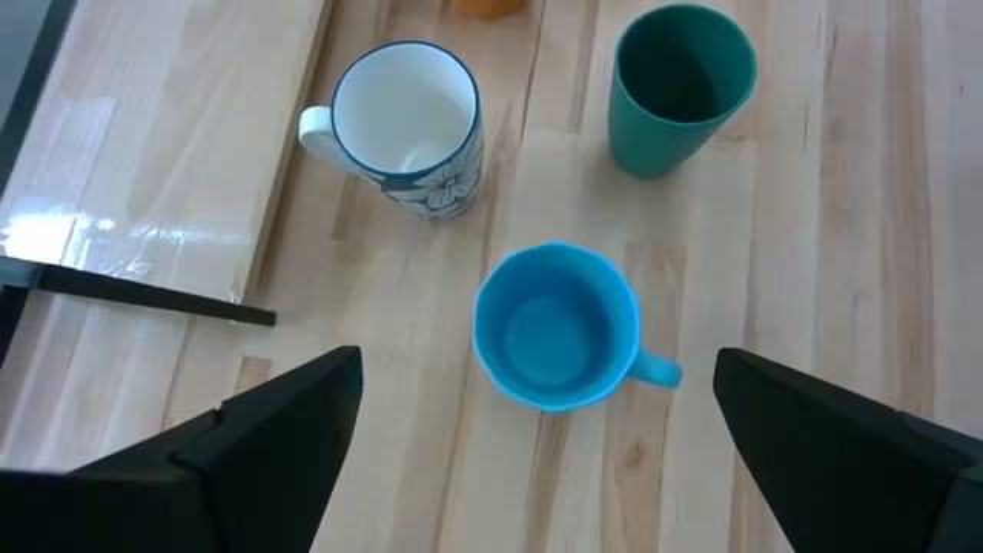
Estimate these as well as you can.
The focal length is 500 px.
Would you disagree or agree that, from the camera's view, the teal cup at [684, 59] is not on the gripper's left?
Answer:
Agree
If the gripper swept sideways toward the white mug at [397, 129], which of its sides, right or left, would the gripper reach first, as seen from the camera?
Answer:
Right
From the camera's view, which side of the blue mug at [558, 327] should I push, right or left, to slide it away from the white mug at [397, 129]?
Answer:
Left
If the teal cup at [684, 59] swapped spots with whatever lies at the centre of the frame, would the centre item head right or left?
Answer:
Right
